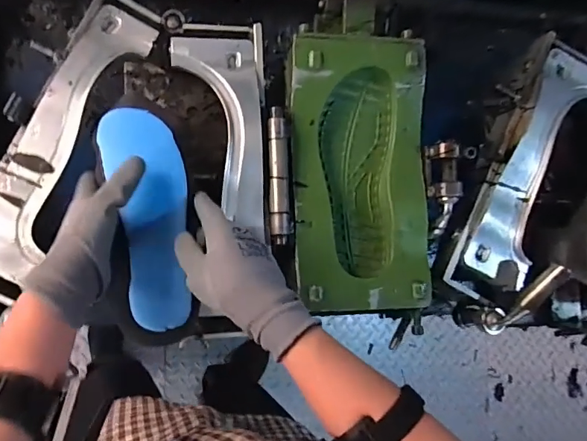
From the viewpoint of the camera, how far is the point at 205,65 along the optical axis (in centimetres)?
53.4

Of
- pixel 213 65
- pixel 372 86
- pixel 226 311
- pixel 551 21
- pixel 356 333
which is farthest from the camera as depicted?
pixel 356 333

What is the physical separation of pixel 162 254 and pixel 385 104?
34.9 cm

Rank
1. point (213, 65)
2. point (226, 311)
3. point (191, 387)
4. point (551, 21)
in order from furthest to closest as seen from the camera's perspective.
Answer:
1. point (191, 387)
2. point (551, 21)
3. point (213, 65)
4. point (226, 311)

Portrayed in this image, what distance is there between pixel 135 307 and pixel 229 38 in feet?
1.120

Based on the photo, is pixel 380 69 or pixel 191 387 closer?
pixel 380 69

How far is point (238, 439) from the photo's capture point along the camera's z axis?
0.417m

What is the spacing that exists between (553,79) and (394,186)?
279mm

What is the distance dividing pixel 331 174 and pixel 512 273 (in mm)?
277

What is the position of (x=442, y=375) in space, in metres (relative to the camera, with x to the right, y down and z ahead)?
(0.472, 0.501, 1.540)

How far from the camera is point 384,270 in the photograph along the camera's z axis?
585 mm

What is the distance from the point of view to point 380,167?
0.627 metres

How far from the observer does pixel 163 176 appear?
48.4 centimetres

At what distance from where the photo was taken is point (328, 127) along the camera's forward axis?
607 millimetres

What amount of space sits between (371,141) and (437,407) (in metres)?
1.199

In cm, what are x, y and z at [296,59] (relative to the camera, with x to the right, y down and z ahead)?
(0.0, -19.1, 56.3)

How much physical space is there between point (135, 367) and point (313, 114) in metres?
0.709

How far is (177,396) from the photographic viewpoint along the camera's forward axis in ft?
4.179

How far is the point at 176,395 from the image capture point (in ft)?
4.168

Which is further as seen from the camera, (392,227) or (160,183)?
(392,227)

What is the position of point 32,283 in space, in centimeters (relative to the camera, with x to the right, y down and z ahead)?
(-21.9, 5.2, 36.1)

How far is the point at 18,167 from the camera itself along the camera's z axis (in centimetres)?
47.0

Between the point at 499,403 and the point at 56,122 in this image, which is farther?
the point at 499,403
